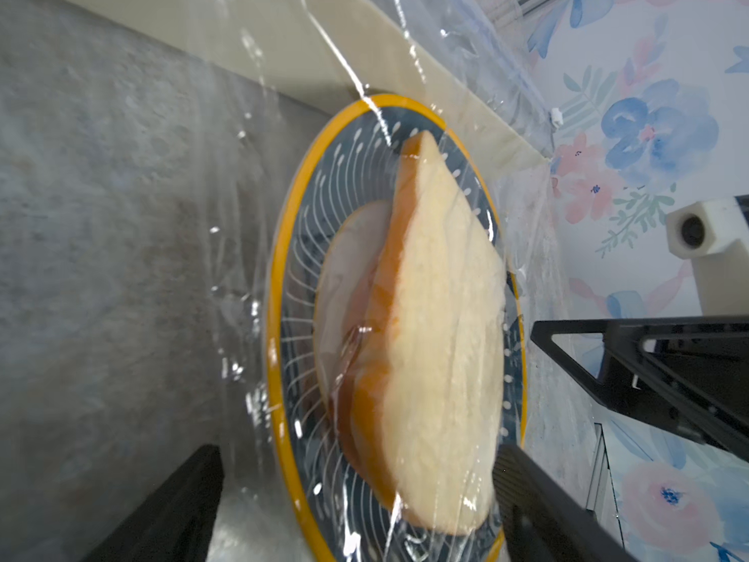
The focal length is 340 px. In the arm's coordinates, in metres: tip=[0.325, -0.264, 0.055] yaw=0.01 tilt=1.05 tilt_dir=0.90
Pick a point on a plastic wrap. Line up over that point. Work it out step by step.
Plastic wrap: pixel (362, 463)
Going straight down, the gripper lands at: (325, 447)
Error right in the image ≈ 0.013 m
Error up in the image ≈ -0.006 m
Image right, in the arm's axes = (cos(yaw), sin(yaw)) = (cos(0.01), sin(0.01)) = (1.000, 0.010)
Image up, in the arm's axes = (-sin(yaw), cos(yaw)) = (-0.010, 1.000)
Move = error right × image right + error up × image up = 0.013 × (1.000, 0.010) + (-0.006) × (-0.010, 1.000) = (0.013, -0.006) m
Target = tip + move = (0.325, -0.264) + (0.013, -0.006) = (0.338, -0.270) m
Distance to move = √(0.013² + (-0.006)²) = 0.014 m
Lined up before moving (within 0.02 m)? 0.014 < 0.02, so yes
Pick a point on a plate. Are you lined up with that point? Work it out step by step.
Plate: pixel (349, 167)
Going straight down, the gripper lands at: (325, 447)
Error right in the image ≈ 0.006 m
Error up in the image ≈ 0.091 m
Image right, in the arm's axes = (cos(yaw), sin(yaw)) = (cos(0.01), sin(0.01)) = (1.000, 0.010)
Image up, in the arm's axes = (-sin(yaw), cos(yaw)) = (-0.010, 1.000)
Move = error right × image right + error up × image up = 0.006 × (1.000, 0.010) + 0.091 × (-0.010, 1.000) = (0.005, 0.091) m
Target = tip + move = (0.325, -0.264) + (0.005, 0.091) = (0.330, -0.173) m
Distance to move = √(0.005² + 0.091²) = 0.091 m
Lined up (within 0.02 m)? 0.091 ≥ 0.02, so no
